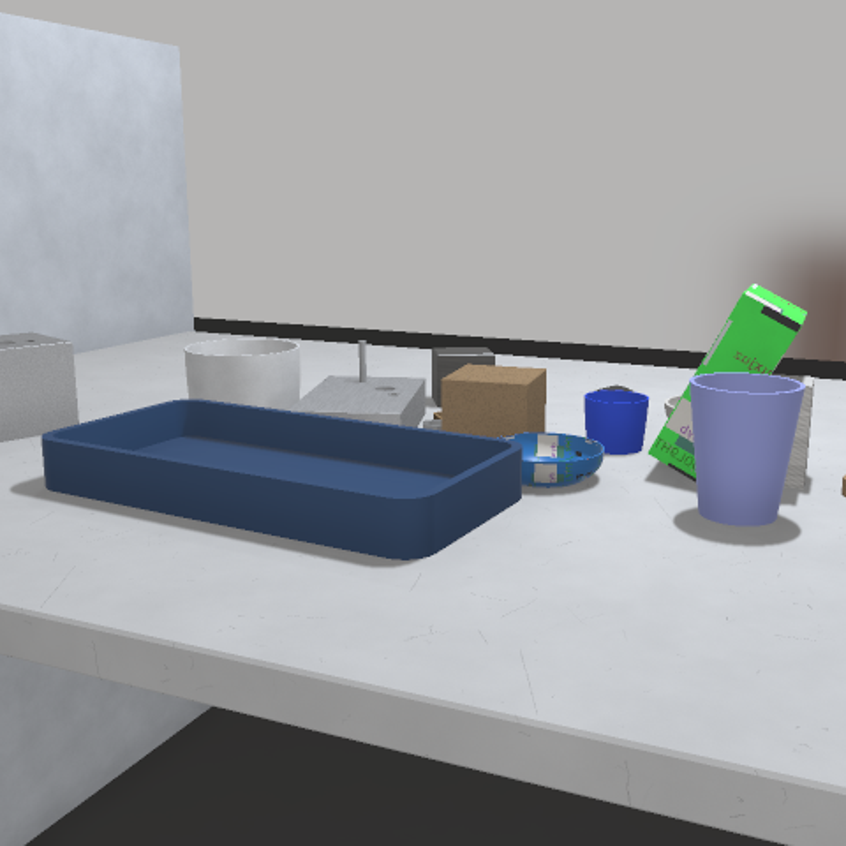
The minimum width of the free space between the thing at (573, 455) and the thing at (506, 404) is 5 mm.
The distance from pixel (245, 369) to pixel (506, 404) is 242 mm.
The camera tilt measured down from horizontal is 13°.
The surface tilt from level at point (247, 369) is 89°.
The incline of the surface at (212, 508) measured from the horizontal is 90°.
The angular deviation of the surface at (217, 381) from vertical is 2°.
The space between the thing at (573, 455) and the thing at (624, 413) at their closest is 42 mm.
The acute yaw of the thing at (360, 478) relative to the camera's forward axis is 60°.
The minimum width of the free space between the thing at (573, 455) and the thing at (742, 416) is 79 mm.
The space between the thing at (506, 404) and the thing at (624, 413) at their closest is 36 mm.
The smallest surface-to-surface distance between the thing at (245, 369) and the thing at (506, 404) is 160 mm.
